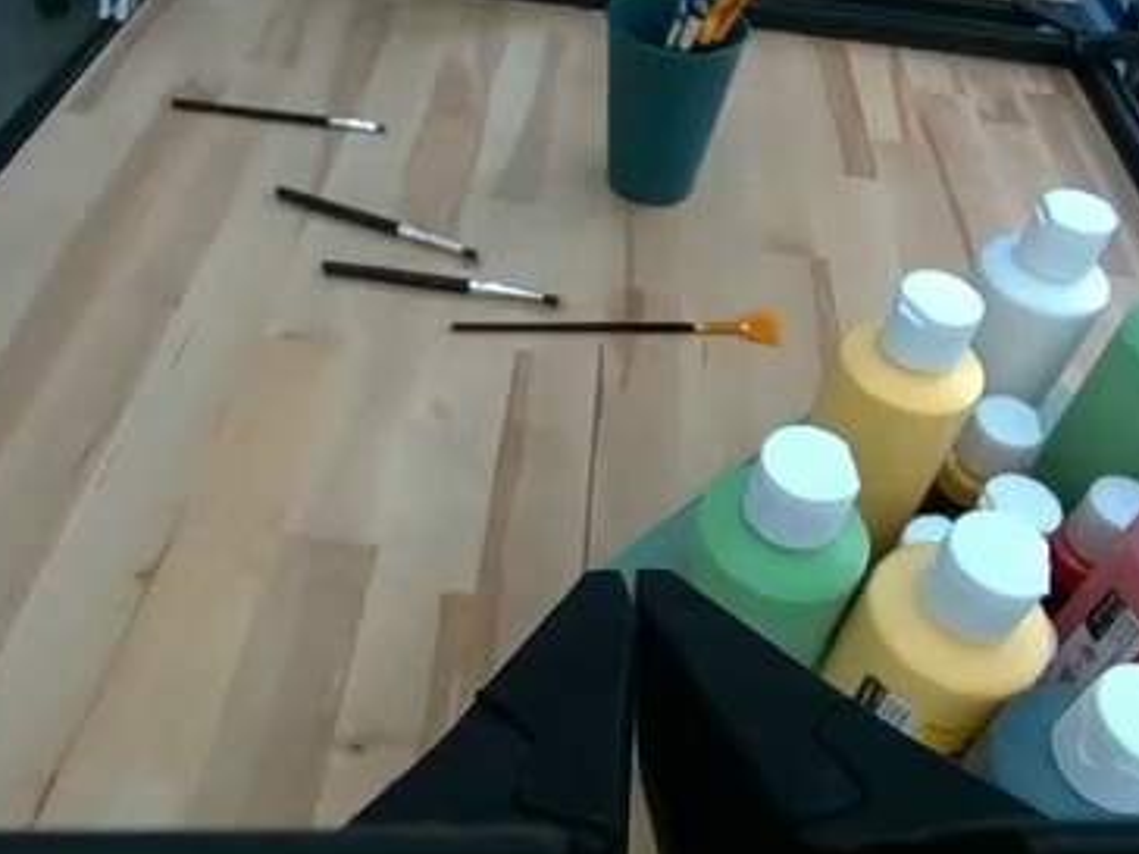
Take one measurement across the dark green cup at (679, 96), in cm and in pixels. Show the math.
Real size ≈ 6.6 cm
Endpoints: (608, 96), (724, 96)
Apparent size = 724 - 608 = 116 px
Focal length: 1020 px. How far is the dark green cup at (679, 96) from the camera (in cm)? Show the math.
Distance = focal length × real size / apparent size = 1020 × 6.6 / 116 = 58.0 cm
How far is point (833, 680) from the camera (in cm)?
29.4
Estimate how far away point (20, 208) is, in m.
0.57
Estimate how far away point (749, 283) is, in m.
0.58
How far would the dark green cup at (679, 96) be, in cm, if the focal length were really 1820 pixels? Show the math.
Distance = focal length × real size / apparent size = 1820 × 6.6 / 116 = 103.6 cm
